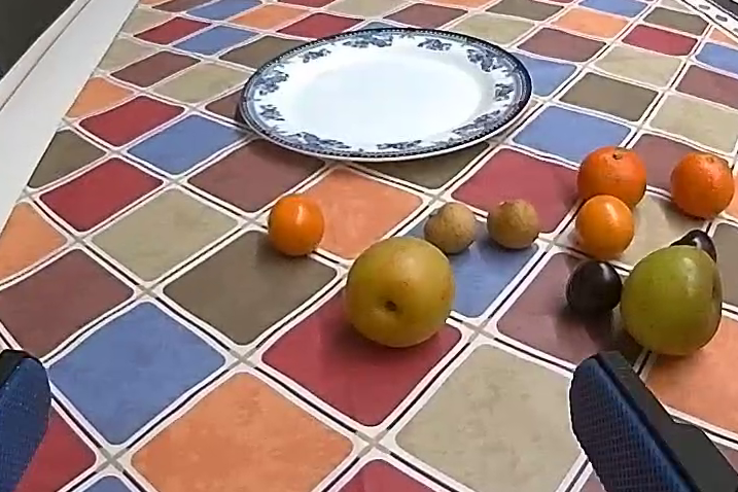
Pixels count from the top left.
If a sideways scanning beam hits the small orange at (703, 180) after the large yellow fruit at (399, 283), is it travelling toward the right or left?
right
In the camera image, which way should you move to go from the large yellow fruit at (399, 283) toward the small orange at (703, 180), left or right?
right
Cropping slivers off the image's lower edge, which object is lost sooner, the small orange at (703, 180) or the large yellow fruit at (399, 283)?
the large yellow fruit
